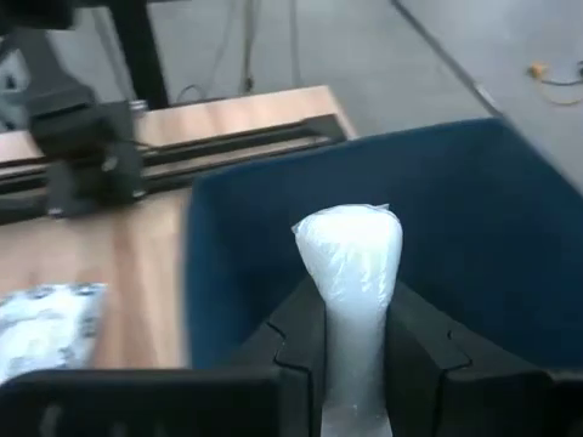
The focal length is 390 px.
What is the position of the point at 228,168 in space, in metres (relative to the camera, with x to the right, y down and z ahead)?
(-0.043, -0.035, 0.275)

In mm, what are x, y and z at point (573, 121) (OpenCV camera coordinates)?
(1582, -541, 2124)

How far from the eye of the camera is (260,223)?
1.053 ft

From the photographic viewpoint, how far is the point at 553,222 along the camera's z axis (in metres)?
0.293

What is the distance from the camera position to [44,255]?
51.5 cm

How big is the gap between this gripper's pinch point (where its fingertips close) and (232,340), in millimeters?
217

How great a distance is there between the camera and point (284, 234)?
0.341m

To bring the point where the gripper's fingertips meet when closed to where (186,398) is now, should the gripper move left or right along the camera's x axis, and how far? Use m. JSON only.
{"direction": "left", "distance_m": 0.025}

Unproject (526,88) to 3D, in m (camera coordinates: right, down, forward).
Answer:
(1.399, -0.777, 2.275)

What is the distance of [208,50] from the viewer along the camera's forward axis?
2.166 m

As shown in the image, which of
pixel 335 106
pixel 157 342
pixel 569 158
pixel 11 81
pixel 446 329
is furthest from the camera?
pixel 569 158

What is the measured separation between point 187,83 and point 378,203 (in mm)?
1863

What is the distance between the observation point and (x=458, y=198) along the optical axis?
37.3 cm

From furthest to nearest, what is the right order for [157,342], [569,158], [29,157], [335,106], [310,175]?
[569,158]
[335,106]
[29,157]
[157,342]
[310,175]

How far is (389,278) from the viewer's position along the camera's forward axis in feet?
0.291

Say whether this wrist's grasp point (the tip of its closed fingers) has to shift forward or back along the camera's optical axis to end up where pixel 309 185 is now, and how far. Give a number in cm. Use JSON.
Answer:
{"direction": "forward", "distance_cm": 19.9}

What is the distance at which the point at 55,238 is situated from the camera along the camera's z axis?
0.530m

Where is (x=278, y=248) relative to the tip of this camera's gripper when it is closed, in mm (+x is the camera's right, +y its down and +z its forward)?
(-27, 7, 245)

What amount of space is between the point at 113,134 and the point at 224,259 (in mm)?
275

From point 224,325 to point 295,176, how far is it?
0.395ft

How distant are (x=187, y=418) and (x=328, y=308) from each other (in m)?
0.053

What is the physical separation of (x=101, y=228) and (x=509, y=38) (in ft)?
9.640

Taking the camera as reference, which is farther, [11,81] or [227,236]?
[11,81]

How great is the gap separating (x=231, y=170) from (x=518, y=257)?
0.251 m

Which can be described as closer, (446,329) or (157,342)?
(446,329)

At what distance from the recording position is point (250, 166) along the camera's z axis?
10.95 inches

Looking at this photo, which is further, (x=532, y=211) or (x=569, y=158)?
(x=569, y=158)
